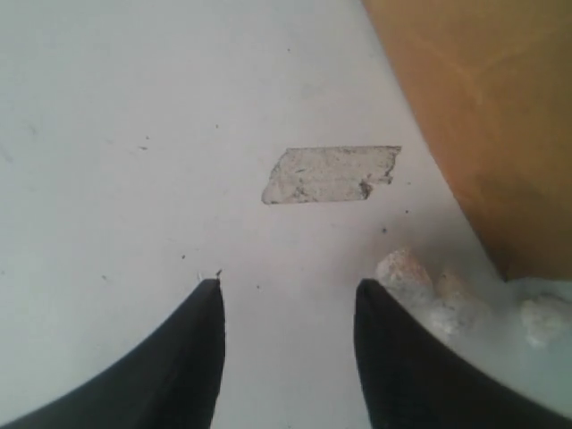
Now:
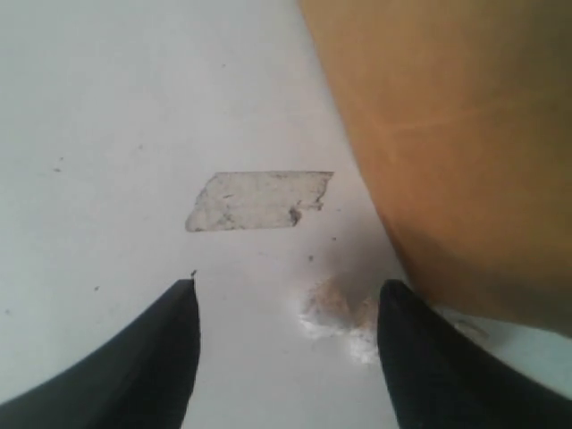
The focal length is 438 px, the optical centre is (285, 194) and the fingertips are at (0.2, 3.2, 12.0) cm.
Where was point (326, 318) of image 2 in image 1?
[407, 285]
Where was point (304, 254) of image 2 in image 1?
[377, 226]
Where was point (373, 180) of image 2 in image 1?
[443, 151]
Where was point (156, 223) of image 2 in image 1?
[234, 197]
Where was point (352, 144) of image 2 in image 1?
[418, 119]
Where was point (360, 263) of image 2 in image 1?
[435, 235]
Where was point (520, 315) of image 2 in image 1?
out of view
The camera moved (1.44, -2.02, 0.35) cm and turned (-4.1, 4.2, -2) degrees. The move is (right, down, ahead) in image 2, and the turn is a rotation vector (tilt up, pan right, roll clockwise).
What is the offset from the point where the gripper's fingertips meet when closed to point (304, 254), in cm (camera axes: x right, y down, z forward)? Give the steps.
In image 1: (377, 226)
Lens distortion: small
Without the rotation = (377, 226) rotated by (4.1, -4.2, 2) degrees = (343, 197)
Parallax in y = 197 − 254 = -57 px
Pixels from centre = 197 − 194 = 3 px
Depth = (focal length × move down − pixels from centre × move ahead) ÷ parallax = (438 × (-2.02) − 3 × 0.35) ÷ (-57) = (-884.76 − 1.05) ÷ (-57) = -885.81 ÷ (-57) = 15.5 cm
Right of the camera = (x − centre x) × depth ÷ focal length = (304 − 285) × 15.5 ÷ 438 = 0.7 cm
Down from the camera = (y − centre y) × depth ÷ focal length = (254 − 194) × 15.5 ÷ 438 = 2.1 cm
Offset = (right, down, depth) − fingertips = (0.7, 2.1, 15.5) − (0.2, 3.2, 12.0) = (0.5, -1.1, 3.5) cm
Between the fingers? no
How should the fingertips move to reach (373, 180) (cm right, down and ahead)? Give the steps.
In image 1: (443, 151)
Lens distortion: small
Without the rotation = (443, 151) rotated by (4.1, -4.2, 2) degrees = (411, 125)
Parallax in y = 125 − 180 = -55 px
Pixels from centre = 125 − 194 = -69 px
Depth = (focal length × move down − pixels from centre × move ahead) ÷ parallax = (438 × (-2.02) − (-69) × 0.35) ÷ (-55) = (-884.76 − (-24.15)) ÷ (-55) = -860.61 ÷ (-55) = 15.6 cm
Right of the camera = (x − centre x) × depth ÷ focal length = (373 − 285) × 15.6 ÷ 438 = 3.1 cm
Down from the camera = (y − centre y) × depth ÷ focal length = (180 − 194) × 15.6 ÷ 438 = -0.5 cm
Offset = (right, down, depth) − fingertips = (3.1, -0.5, 15.6) − (0.2, 3.2, 12.0) = (2.9, -3.7, 3.6) cm
Between the fingers? no
